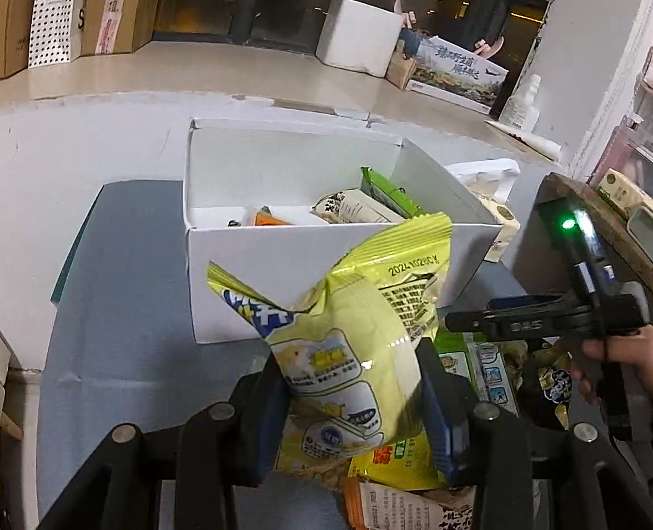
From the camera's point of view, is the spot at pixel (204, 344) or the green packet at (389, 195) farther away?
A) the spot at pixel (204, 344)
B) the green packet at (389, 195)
B
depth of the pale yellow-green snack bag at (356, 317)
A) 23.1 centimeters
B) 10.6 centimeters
B
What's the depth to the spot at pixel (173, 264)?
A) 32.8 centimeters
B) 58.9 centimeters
A
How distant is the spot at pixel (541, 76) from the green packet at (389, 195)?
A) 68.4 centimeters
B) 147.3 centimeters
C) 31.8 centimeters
A
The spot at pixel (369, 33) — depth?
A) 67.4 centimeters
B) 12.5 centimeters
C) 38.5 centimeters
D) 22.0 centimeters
A
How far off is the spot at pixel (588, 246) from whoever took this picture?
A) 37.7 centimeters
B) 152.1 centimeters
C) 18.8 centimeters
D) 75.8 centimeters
C
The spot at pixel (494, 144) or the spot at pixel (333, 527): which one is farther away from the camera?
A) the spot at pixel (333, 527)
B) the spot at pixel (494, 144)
B
